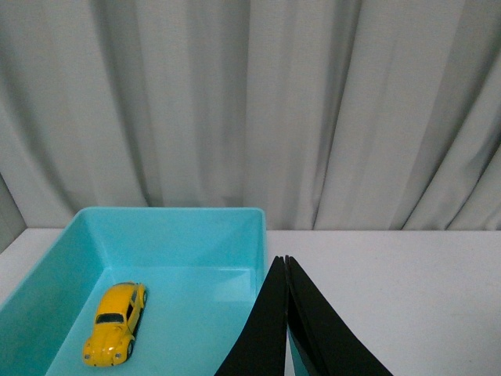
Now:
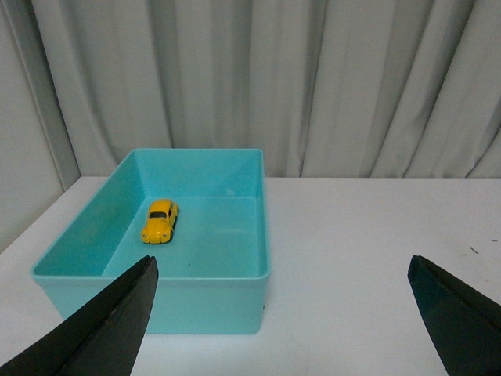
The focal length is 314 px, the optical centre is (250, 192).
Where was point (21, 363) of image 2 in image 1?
on the gripper
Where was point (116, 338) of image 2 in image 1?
on the gripper
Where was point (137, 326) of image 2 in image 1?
on the gripper
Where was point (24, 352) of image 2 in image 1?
on the gripper
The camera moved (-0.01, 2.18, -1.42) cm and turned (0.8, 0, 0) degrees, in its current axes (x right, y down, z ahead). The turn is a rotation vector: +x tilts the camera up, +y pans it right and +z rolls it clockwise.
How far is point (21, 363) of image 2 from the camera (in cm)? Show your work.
In image 1: it moves with the camera, so can't triangulate
Depth ≈ 6.0 cm
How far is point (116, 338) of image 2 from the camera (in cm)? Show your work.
In image 1: it moves with the camera, so can't triangulate
Depth ≈ 7.6 cm
